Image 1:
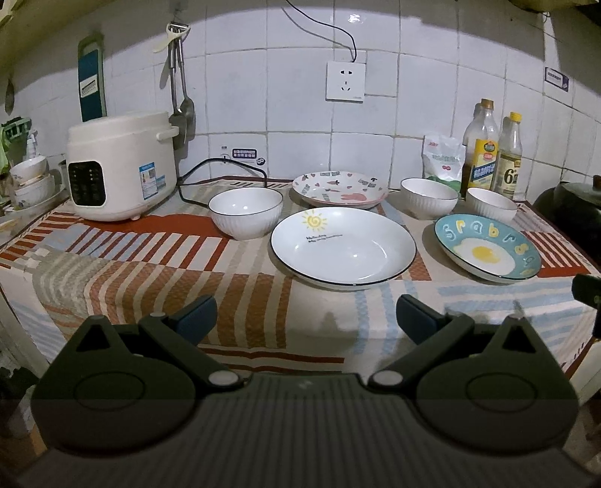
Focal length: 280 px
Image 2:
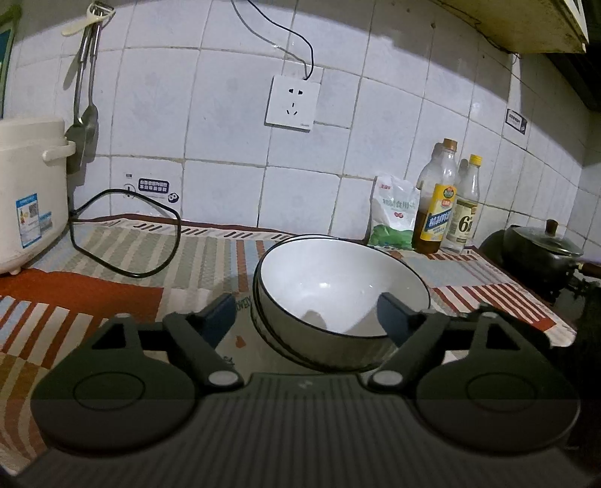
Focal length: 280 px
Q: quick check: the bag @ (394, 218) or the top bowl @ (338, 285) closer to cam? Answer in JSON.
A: {"answer": "top bowl"}
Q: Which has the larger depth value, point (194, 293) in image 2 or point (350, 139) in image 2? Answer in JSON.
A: {"answer": "point (350, 139) in image 2"}
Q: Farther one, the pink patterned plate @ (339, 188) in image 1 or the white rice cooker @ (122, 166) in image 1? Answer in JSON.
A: {"answer": "pink patterned plate"}
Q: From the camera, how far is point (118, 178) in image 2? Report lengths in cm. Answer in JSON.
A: {"answer_cm": 44.3}
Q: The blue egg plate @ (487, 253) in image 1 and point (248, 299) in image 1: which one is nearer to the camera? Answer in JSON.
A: {"answer": "point (248, 299) in image 1"}
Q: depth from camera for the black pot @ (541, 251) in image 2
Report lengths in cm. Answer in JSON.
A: {"answer_cm": 50.6}
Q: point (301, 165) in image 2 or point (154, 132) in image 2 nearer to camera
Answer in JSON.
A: {"answer": "point (154, 132) in image 2"}
